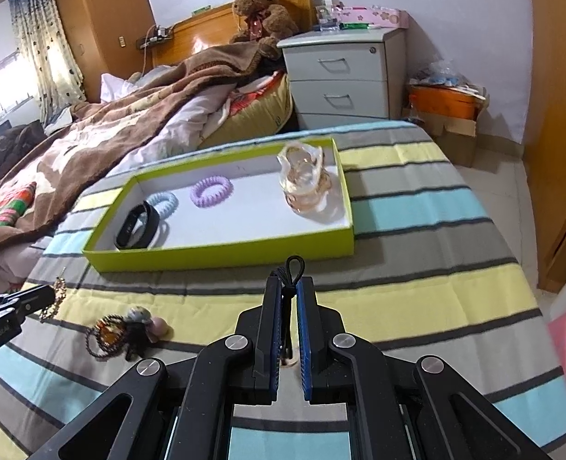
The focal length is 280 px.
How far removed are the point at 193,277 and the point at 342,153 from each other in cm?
23.2

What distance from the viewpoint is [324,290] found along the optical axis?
209 mm

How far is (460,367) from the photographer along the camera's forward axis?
0.456 feet

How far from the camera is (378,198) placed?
271mm

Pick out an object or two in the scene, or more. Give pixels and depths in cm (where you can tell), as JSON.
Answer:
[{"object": "black cord bracelet", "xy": [293, 266]}, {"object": "lime-green box", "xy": [218, 252], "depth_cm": 22.7}, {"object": "light-blue coil tie", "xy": [163, 201]}, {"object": "black band", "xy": [137, 224]}, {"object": "clear-and-gold hair clip", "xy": [304, 177]}, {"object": "purple coil tie", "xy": [212, 189]}]

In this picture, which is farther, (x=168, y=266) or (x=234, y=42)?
(x=234, y=42)

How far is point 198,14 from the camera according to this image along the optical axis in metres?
1.387

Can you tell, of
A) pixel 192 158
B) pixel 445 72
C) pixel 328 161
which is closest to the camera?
pixel 328 161

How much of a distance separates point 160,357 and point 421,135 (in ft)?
1.296

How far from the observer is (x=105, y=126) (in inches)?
42.54

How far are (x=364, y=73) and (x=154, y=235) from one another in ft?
2.837

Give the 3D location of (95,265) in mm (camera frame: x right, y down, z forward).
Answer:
(-205, 41, 261)

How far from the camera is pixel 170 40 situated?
162.3 centimetres

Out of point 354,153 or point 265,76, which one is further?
point 265,76

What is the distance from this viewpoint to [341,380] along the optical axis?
7.0cm

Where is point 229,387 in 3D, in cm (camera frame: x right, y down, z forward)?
(-1.4, 4.2, 6.6)

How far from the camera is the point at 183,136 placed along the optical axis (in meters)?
0.718

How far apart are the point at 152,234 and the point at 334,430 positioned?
250 millimetres
